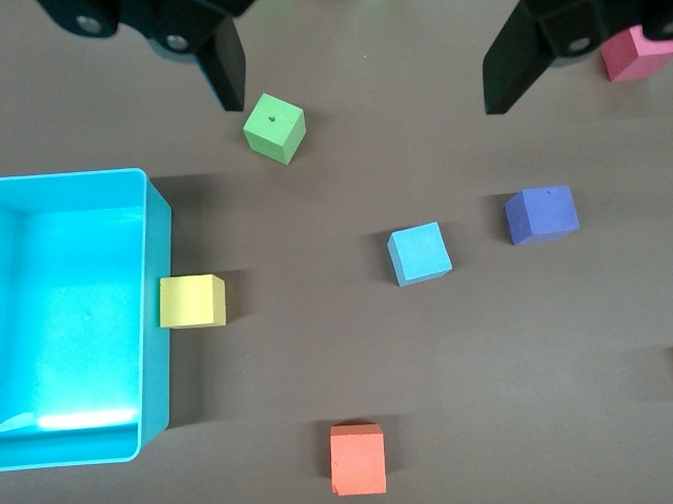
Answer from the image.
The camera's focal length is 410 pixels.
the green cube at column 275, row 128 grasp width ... 81 mm
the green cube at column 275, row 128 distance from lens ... 534 mm
